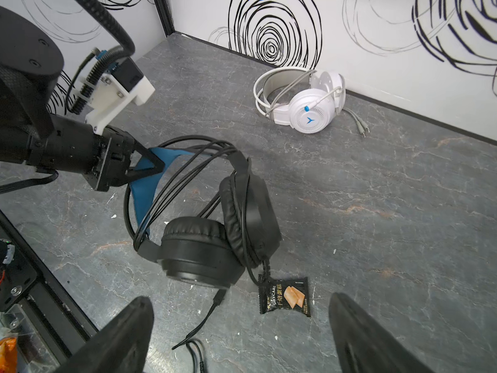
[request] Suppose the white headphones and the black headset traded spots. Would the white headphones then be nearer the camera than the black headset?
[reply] yes
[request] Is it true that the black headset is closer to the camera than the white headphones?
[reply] yes
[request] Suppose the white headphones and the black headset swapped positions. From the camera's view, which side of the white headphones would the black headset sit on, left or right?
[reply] right
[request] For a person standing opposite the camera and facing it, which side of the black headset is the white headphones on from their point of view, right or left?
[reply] left
